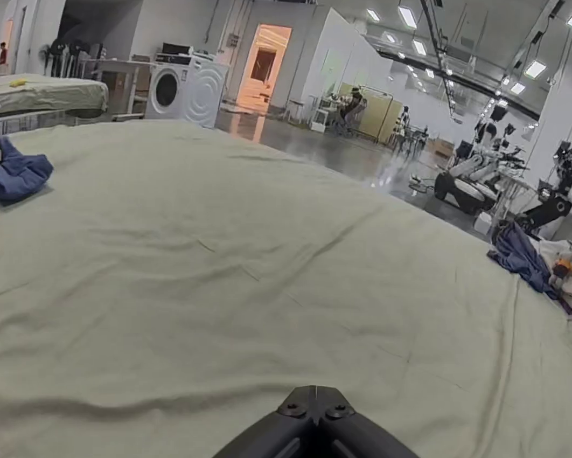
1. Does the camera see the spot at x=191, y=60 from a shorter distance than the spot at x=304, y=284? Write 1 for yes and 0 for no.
0
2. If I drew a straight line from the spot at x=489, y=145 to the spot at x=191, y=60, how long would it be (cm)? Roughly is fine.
368 centimetres.
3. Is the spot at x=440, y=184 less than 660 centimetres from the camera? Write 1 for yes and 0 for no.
1
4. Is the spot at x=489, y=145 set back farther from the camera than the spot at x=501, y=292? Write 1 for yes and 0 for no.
1
